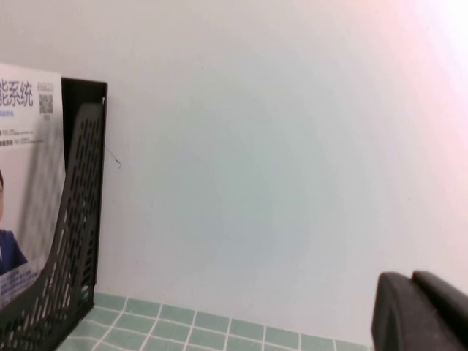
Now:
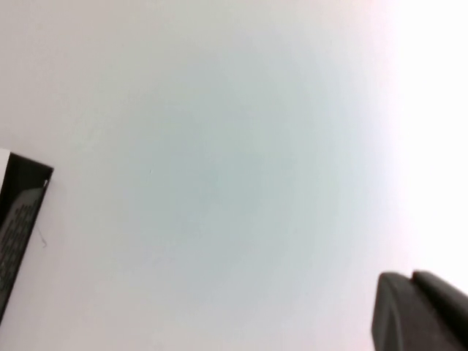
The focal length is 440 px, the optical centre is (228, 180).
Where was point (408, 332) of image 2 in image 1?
on the gripper
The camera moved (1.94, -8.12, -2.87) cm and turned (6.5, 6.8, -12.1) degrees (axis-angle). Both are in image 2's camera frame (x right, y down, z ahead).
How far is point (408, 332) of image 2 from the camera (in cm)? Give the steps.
In image 1: it moves with the camera, so can't triangulate
Depth by eye: about 8.3 cm
